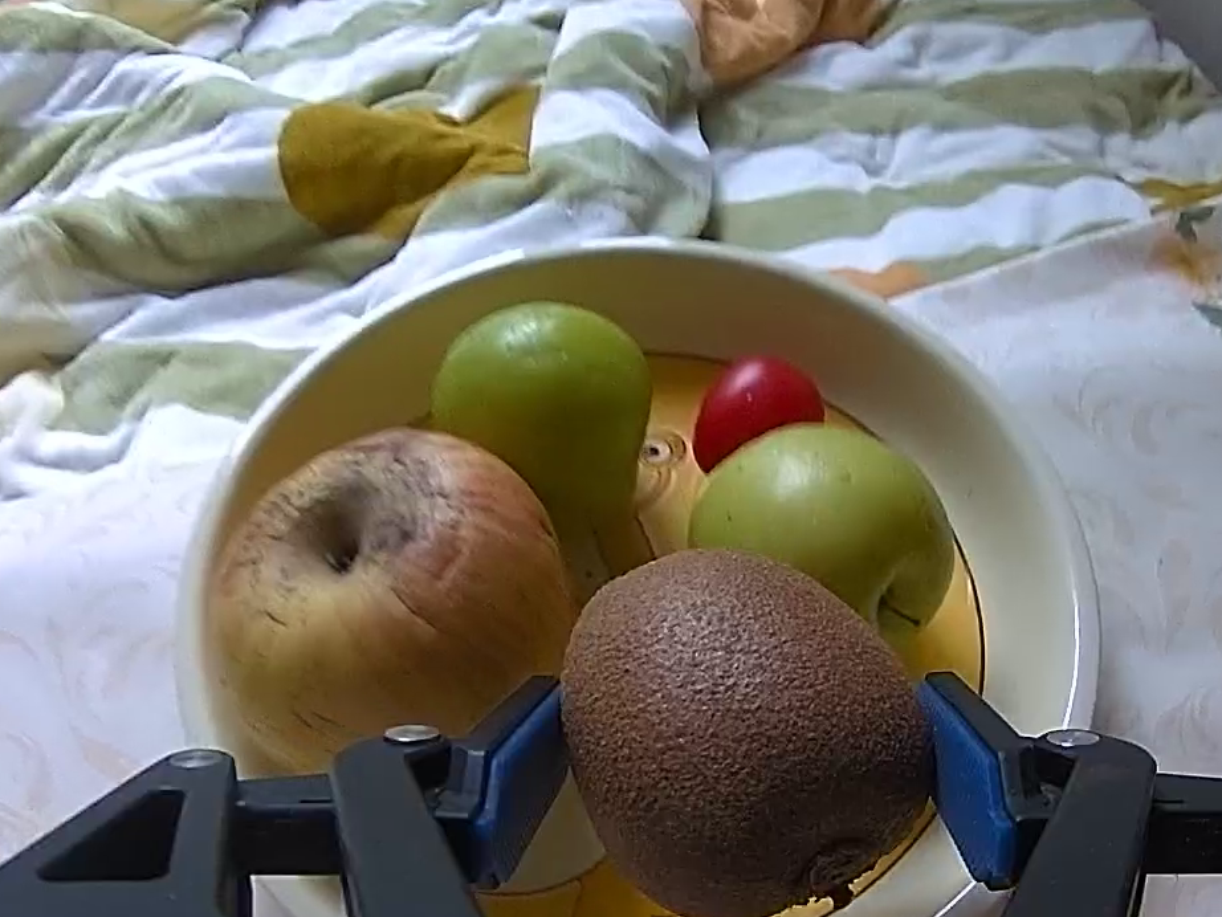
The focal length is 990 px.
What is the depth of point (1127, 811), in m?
0.09
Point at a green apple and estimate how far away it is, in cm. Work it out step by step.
Location: (825, 516)
Endpoints: (722, 464), (954, 573)
Size in pixels = √((954 − 722)² + (573 − 464)²) = 256 px
Real size ≈ 5.3 cm
Depth = focal length × real size ÷ size in pixels = 990 × 5.3 ÷ 256 = 20.5 cm
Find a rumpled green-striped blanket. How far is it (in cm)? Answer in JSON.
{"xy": [480, 78], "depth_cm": 67.2}
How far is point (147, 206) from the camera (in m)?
0.53
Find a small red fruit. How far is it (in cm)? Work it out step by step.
Location: (758, 403)
Endpoints: (694, 429), (809, 378)
Size in pixels = √((809 − 694)² + (429 − 378)²) = 126 px
Real size ≈ 3.1 cm
Depth = focal length × real size ÷ size in pixels = 990 × 3.1 ÷ 126 = 24.4 cm
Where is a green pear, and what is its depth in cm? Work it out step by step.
Location: (553, 396)
Endpoints: (481, 318), (635, 505)
Size in pixels = √((635 − 481)² + (505 − 318)²) = 242 px
Real size ≈ 5.4 cm
Depth = focal length × real size ÷ size in pixels = 990 × 5.4 ÷ 242 = 22.1 cm
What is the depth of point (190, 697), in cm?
17.1
